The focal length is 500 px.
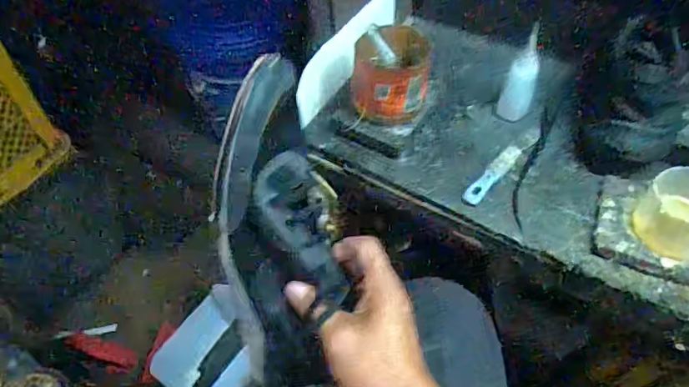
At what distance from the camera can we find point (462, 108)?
599mm

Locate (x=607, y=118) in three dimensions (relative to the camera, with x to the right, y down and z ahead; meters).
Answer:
(0.277, -0.079, 0.531)

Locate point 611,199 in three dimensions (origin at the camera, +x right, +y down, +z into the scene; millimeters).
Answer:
(258, 6, 489)

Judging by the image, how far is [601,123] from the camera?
1.752 ft

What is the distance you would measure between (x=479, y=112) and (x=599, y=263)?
22.0cm

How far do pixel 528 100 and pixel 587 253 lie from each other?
19.1 centimetres

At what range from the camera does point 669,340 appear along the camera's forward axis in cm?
43.6

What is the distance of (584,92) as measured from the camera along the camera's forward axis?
0.550 m

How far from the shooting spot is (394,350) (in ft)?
1.162

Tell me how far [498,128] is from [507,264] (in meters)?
0.169

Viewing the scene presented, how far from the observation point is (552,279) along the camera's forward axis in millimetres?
465

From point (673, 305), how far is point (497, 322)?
5.85 inches

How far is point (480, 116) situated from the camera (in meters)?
0.589

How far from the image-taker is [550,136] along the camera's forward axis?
1.824 ft

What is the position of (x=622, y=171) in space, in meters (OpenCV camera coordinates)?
(0.281, -0.022, 0.510)

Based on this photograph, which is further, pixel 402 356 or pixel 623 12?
pixel 623 12

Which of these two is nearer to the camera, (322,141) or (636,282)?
(636,282)

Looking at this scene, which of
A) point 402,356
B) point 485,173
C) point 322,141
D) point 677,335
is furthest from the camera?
point 322,141

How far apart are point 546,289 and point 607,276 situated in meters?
0.053

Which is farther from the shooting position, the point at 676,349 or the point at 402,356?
the point at 676,349

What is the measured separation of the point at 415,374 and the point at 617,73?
38.6 cm

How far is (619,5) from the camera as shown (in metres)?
0.518

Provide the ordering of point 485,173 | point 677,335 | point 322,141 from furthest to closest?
point 322,141, point 485,173, point 677,335
